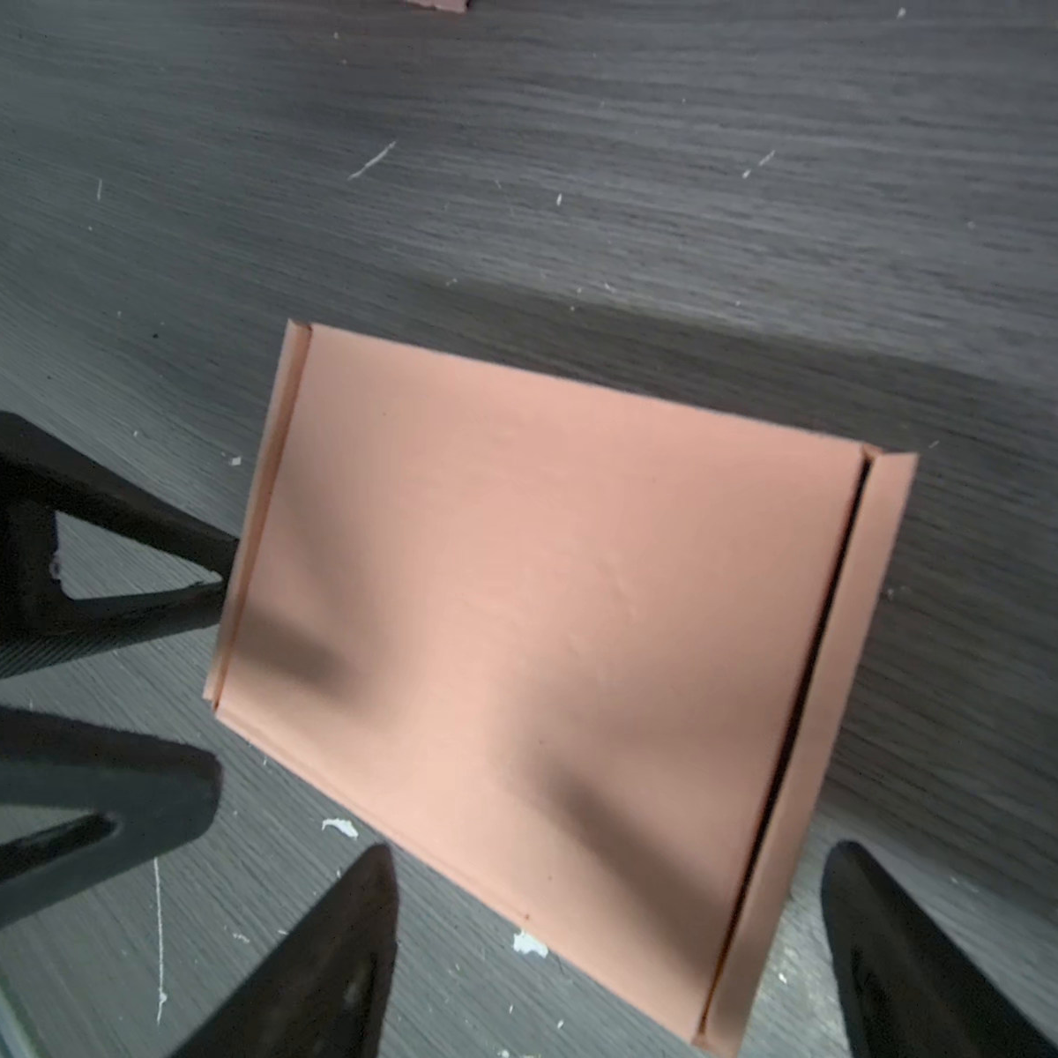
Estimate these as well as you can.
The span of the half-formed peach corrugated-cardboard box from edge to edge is 0.10 metres.
